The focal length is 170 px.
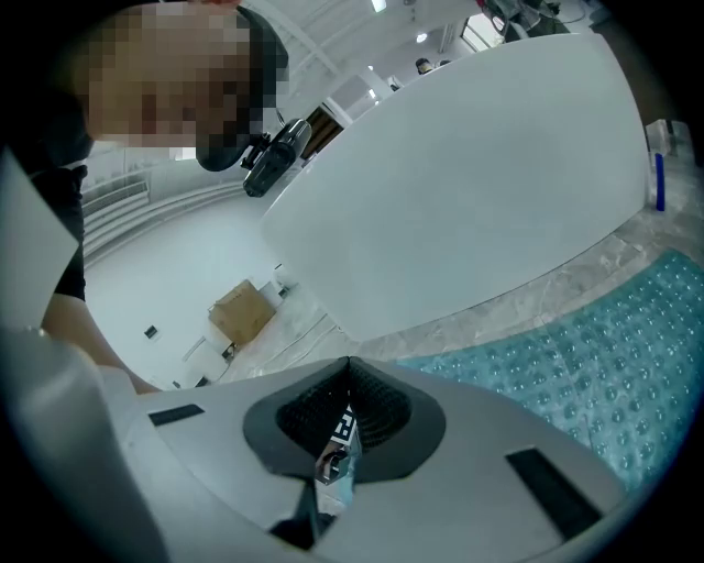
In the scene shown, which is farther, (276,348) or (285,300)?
(285,300)

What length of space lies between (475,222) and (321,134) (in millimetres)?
4618

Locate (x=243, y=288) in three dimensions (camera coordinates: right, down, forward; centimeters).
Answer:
(-148.8, 12.3, 207.6)

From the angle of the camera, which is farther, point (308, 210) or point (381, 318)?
point (381, 318)

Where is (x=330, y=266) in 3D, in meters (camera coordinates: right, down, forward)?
(-0.061, -0.039, 0.492)

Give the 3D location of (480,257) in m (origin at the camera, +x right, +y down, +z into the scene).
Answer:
(0.322, -0.055, 0.353)

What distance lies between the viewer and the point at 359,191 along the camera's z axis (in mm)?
355

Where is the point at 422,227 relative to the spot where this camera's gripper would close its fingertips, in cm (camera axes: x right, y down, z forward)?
(17.3, -17.5, 25.2)

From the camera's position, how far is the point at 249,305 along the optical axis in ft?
6.736

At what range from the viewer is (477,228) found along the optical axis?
32.0cm

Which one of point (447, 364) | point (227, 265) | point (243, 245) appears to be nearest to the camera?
point (447, 364)

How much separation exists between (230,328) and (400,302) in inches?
97.30

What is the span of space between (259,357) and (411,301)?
4.496 ft

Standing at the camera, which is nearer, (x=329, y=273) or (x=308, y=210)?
(x=308, y=210)

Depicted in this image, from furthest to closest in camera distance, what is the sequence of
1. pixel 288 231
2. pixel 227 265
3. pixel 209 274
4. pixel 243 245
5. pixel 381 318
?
1. pixel 243 245
2. pixel 227 265
3. pixel 209 274
4. pixel 381 318
5. pixel 288 231

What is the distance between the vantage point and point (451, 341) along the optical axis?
39.9cm

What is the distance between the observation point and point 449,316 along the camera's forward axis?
1.541 feet

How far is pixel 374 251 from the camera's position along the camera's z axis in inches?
16.77

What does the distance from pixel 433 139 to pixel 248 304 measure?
245.9cm

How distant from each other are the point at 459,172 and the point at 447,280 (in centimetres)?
26.8

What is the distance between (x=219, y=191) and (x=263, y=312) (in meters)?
2.751

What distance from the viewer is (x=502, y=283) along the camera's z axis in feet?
1.202

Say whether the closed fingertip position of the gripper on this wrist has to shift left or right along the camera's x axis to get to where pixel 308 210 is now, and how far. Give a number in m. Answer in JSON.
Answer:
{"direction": "left", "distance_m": 0.105}

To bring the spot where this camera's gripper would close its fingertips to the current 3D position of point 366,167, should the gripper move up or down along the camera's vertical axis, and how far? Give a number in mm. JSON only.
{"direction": "up", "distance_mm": 297}

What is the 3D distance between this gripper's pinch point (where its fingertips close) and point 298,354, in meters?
0.903

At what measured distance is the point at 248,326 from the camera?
1964 mm

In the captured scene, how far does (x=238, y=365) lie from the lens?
1453 millimetres
